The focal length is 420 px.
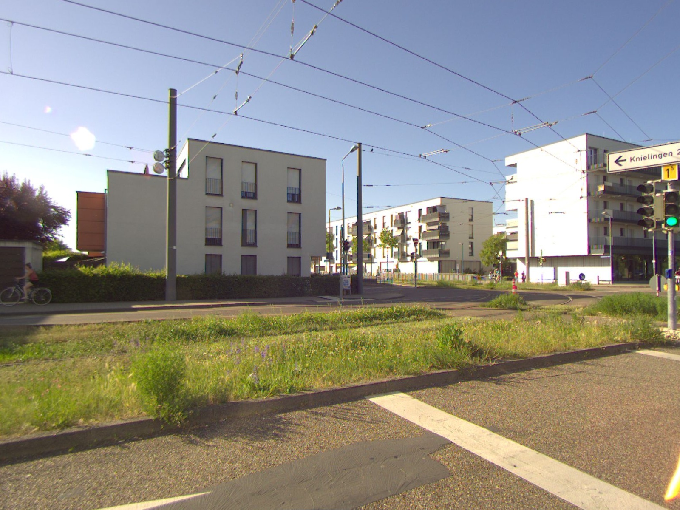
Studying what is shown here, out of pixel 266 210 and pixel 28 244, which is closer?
pixel 28 244

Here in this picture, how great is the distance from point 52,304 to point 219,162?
13117mm

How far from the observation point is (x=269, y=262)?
27146 millimetres

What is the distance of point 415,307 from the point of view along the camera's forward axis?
1285cm

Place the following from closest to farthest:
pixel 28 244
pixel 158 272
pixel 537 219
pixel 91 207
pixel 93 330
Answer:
pixel 93 330
pixel 28 244
pixel 158 272
pixel 91 207
pixel 537 219

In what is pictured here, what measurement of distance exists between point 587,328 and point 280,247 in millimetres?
21578

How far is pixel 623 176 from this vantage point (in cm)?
5276

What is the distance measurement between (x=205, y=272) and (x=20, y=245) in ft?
25.6

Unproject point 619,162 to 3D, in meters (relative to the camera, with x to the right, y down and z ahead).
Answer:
(7.15, -2.28, 11.10)

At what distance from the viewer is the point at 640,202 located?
2146 inches

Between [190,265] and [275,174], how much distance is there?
7955 millimetres

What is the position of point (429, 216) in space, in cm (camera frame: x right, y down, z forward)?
(1502, -614, 7120)

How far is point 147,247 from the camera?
75.8 feet

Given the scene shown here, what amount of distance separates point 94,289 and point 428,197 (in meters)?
61.5

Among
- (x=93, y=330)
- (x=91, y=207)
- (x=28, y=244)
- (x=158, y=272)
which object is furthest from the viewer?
(x=91, y=207)

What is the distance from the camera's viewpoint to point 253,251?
26.7 meters

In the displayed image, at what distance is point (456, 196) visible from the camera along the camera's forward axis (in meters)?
72.8

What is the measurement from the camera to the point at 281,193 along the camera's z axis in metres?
27.7

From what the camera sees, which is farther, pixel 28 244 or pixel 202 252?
pixel 202 252

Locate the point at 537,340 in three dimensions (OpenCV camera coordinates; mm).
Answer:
(3120, 1295, 6769)

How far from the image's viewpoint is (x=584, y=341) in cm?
729

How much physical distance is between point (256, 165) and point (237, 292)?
894 centimetres

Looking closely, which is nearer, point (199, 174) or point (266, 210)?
point (199, 174)
